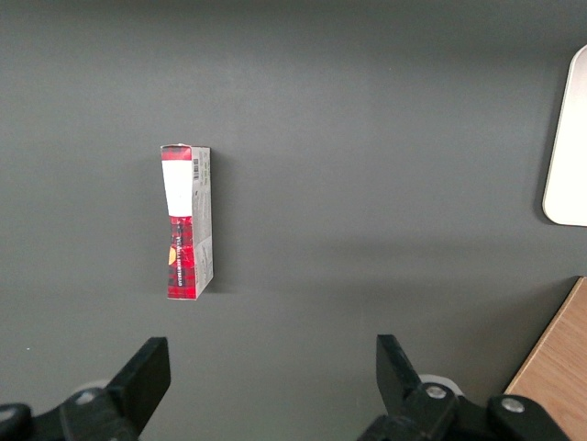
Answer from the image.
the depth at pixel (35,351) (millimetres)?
595 mm from the camera.

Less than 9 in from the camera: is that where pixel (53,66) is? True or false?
False.

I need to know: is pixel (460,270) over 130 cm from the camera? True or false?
False.

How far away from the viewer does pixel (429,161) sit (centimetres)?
That's 53 cm.

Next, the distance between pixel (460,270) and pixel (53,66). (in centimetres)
I get 68 cm.

